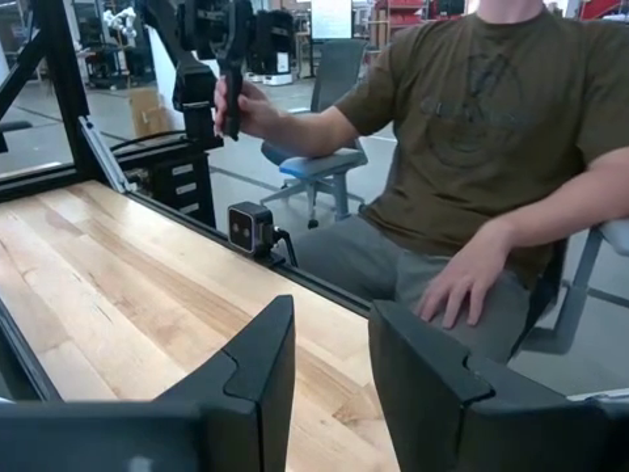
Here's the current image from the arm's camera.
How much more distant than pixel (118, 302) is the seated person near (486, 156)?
about 7.8 in
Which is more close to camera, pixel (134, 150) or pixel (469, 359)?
pixel (469, 359)
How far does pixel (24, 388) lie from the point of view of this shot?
about 11.2 in
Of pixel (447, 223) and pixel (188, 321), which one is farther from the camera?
pixel (447, 223)
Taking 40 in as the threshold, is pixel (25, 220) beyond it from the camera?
nope
